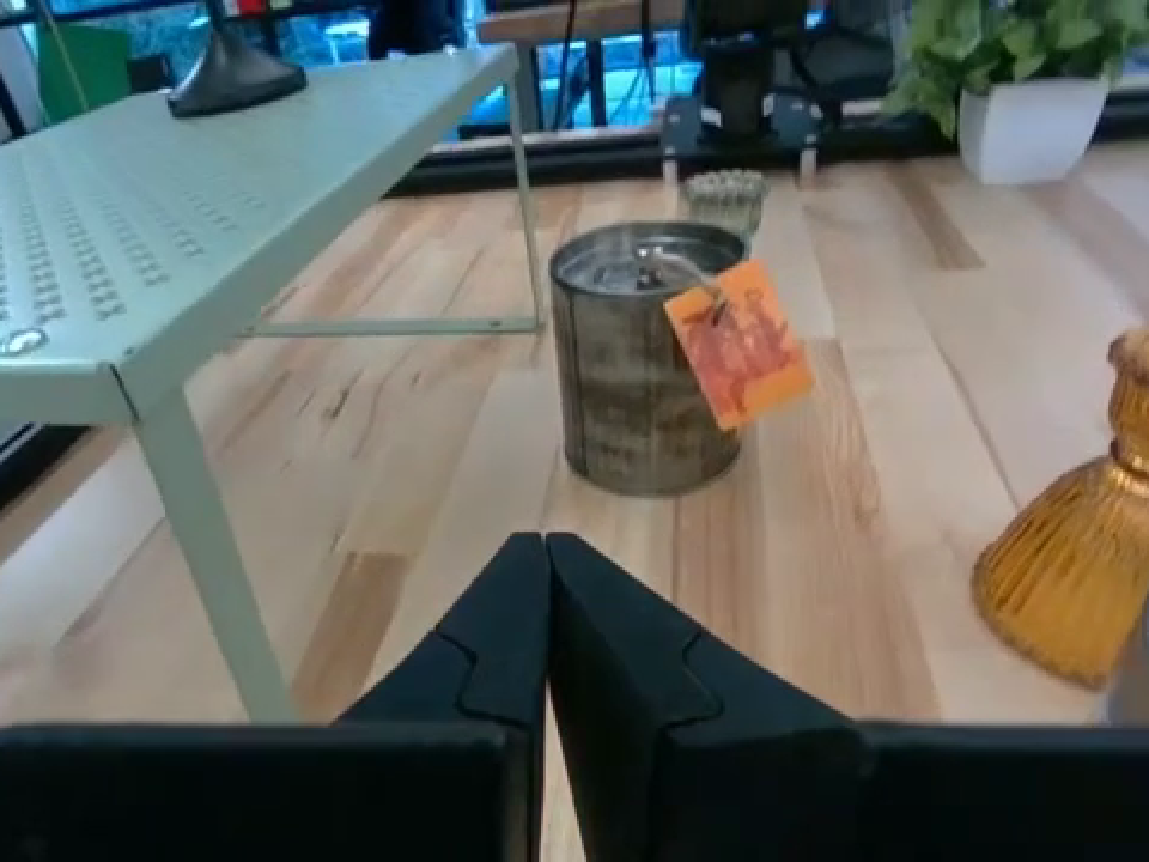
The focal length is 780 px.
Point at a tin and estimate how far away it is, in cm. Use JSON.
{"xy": [652, 360], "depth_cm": 28.2}
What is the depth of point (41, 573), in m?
0.337
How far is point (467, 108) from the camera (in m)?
0.323
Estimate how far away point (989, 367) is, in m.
0.362
